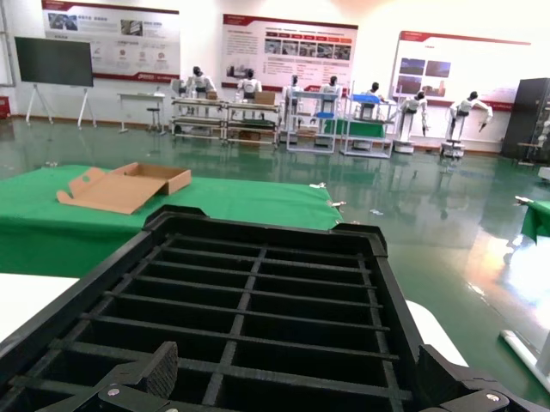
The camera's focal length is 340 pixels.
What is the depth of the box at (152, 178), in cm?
120.9
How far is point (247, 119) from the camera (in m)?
6.50
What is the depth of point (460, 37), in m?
7.17
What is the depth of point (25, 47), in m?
6.48
